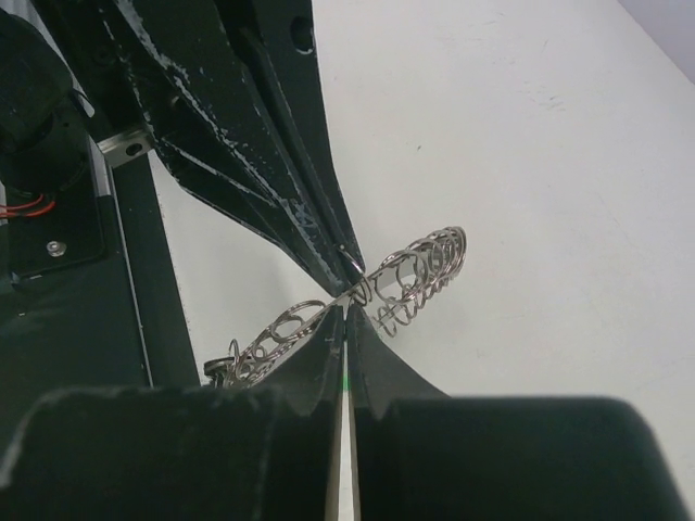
- depth from camera for the spot at pixel (526, 185)
- around 45.4cm
- Find the real distance, not the image one, between the spot at pixel (297, 213) and the spot at pixel (658, 272).
- around 45.1cm
- How much distance separates the camera from the spot at pixel (451, 461)?
- around 3.0cm
- Find the distance between the spot at pixel (327, 52) and the camera.
- around 50.2cm
